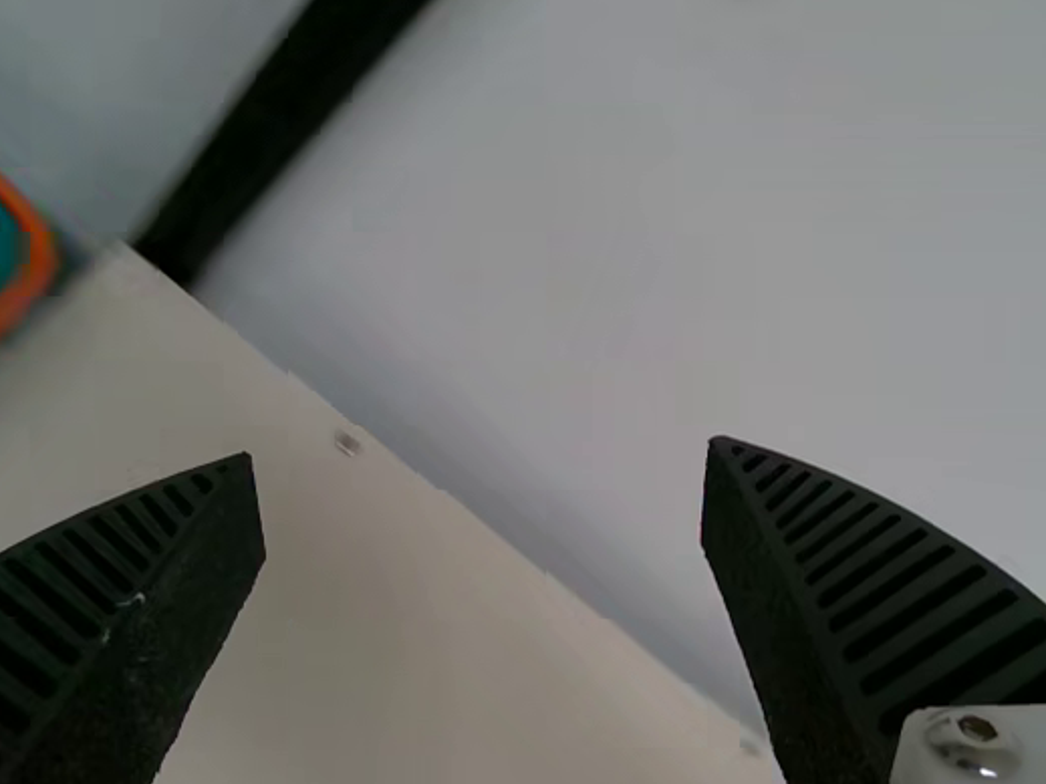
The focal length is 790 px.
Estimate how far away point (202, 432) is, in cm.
45.4
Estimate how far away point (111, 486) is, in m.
0.400
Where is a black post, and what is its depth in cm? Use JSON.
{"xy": [285, 127], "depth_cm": 45.9}
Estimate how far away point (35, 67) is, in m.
0.459
